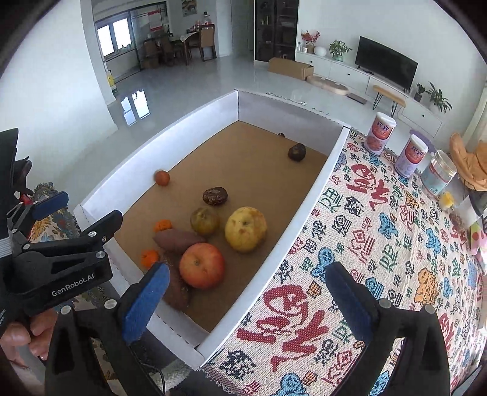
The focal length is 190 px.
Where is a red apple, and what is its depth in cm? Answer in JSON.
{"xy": [201, 265], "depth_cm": 22.5}
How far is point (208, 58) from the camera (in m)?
2.95
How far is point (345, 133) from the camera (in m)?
0.31
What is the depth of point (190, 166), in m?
0.38
